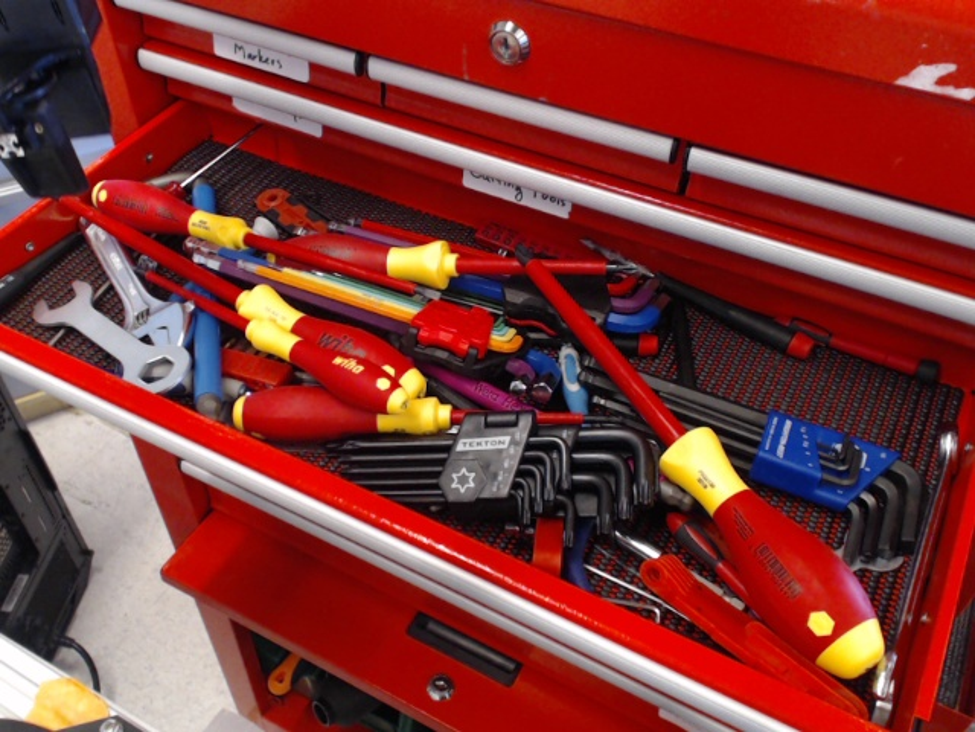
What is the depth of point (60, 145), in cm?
39.5
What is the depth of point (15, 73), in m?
0.38
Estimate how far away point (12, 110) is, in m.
0.38
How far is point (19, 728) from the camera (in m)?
0.27
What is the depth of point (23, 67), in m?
0.38
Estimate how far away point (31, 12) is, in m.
0.38
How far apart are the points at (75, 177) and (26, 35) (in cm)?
6.0
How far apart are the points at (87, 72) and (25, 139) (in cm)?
7.8
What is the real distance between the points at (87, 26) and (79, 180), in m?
0.07
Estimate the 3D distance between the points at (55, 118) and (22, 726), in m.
0.25
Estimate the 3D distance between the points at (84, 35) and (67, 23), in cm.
0.8
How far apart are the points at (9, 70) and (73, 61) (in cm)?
6.7
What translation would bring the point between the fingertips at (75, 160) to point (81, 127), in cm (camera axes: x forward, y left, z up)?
1.7, 0.5, 2.1
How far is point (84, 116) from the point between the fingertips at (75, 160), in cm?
2.9
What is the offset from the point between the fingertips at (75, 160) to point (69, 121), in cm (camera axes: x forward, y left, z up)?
1.4, 0.9, 2.3
